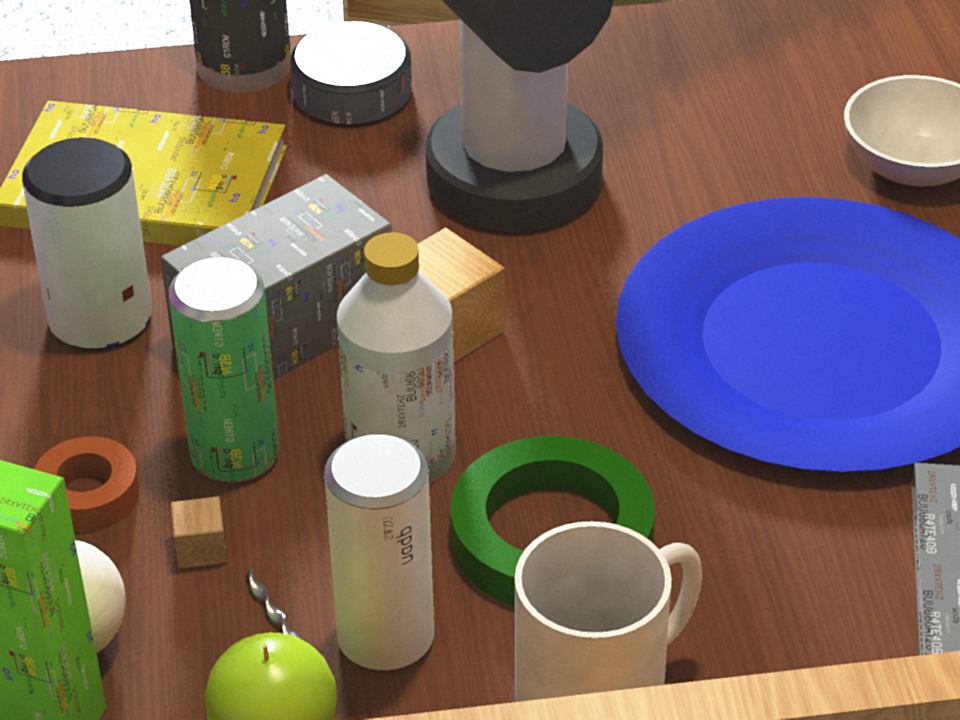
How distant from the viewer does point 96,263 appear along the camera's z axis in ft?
4.61

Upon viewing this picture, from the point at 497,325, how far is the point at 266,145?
236 millimetres

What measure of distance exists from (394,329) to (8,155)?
441 millimetres

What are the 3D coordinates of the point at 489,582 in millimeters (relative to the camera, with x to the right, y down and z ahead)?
(5, 124, 1291)

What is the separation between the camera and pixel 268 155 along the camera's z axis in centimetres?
157.0

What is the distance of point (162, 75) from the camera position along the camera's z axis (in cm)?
167.3

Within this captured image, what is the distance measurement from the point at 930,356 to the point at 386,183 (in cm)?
38.8

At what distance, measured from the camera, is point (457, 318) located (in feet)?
4.66

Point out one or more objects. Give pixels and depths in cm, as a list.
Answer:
- can (351, 74): 161.1 cm
- mug (597, 598): 122.5 cm

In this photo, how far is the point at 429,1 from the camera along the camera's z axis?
2.59m

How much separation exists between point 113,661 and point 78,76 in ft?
1.83

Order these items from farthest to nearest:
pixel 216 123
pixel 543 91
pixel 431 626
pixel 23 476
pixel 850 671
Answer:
pixel 216 123 > pixel 543 91 > pixel 431 626 > pixel 23 476 > pixel 850 671

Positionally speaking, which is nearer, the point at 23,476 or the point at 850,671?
the point at 850,671

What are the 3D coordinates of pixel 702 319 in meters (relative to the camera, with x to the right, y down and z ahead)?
(0.140, -0.025, 1.463)

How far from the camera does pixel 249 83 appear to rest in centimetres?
165.2

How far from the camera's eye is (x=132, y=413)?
1.41 meters

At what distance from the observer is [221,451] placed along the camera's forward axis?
52.90 inches

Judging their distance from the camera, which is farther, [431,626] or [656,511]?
[656,511]
